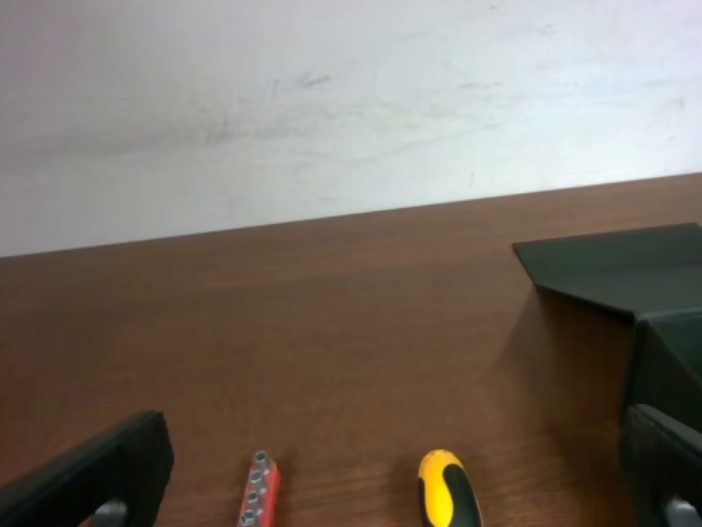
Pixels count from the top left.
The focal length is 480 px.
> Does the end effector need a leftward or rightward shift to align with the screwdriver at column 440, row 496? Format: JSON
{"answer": "right"}
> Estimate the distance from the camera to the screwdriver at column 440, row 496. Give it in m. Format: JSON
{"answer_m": 0.237}
